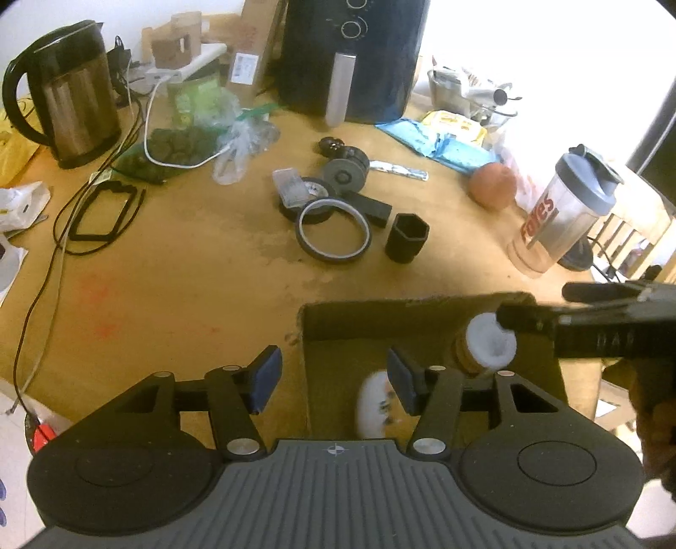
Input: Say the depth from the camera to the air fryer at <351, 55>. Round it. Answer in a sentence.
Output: Along the camera's viewing axis, the air fryer at <351, 55> is 39 centimetres out.
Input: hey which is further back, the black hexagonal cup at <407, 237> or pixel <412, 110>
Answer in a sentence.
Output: Of the black hexagonal cup at <407, 237> and pixel <412, 110>, the more distant from the viewpoint is pixel <412, 110>.
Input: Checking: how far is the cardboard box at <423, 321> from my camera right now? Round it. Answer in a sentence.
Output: In this image, the depth of the cardboard box at <423, 321> is roughly 29 centimetres.
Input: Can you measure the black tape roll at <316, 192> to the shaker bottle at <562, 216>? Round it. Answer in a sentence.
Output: Between the black tape roll at <316, 192> and the shaker bottle at <562, 216>, the distance is 32 centimetres.
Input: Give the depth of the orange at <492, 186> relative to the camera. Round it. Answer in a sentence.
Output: Measured from the camera, the orange at <492, 186> is 42 centimetres away.
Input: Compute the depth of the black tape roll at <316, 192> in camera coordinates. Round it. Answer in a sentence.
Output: The depth at the black tape roll at <316, 192> is 40 centimetres.
